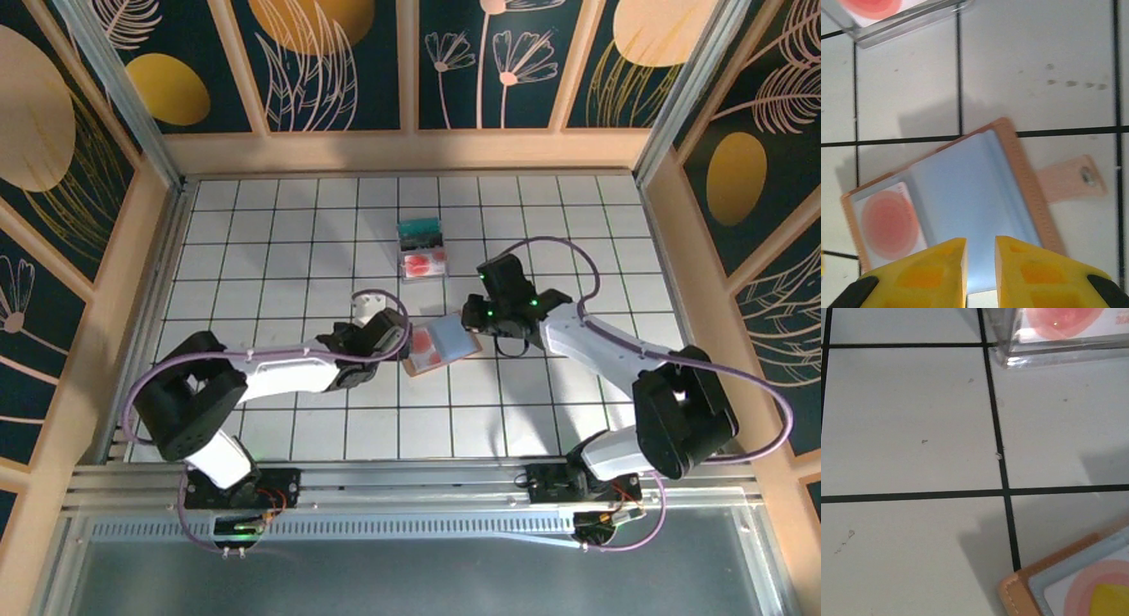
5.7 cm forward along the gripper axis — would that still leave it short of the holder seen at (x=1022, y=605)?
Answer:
nope
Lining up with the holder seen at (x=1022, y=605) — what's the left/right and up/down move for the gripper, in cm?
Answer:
4 cm to the right, then 3 cm down
